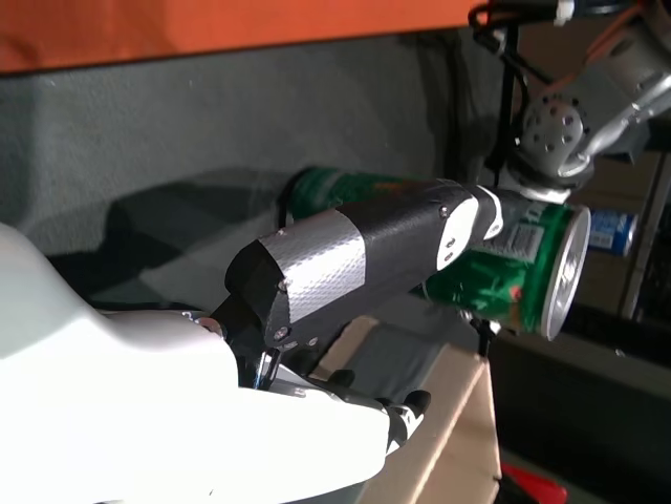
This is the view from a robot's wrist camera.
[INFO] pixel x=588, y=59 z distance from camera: 0.220 m.
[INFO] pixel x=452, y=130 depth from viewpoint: 0.308 m.
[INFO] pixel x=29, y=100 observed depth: 0.123 m.
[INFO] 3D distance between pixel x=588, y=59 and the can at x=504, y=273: 0.144 m.
